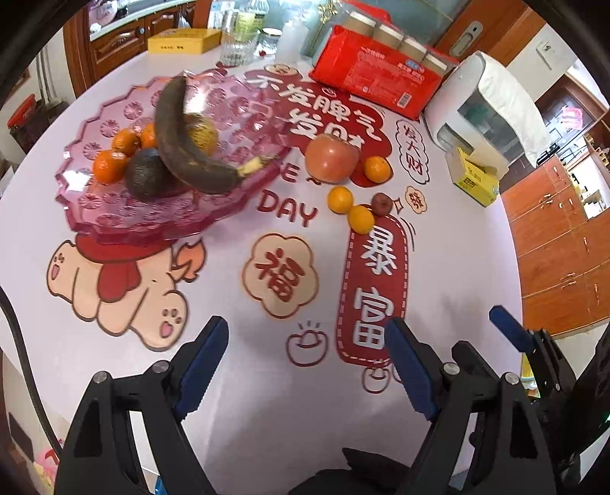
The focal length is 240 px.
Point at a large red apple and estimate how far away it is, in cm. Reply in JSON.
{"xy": [331, 160], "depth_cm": 26.7}
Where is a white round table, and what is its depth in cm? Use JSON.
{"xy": [457, 266], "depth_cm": 33.9}
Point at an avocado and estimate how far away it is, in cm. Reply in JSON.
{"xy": [146, 175], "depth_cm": 18.0}
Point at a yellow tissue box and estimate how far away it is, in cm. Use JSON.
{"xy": [472, 179], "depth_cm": 39.4}
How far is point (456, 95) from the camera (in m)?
0.35
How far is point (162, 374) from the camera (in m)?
0.07
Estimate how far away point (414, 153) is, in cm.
41.6
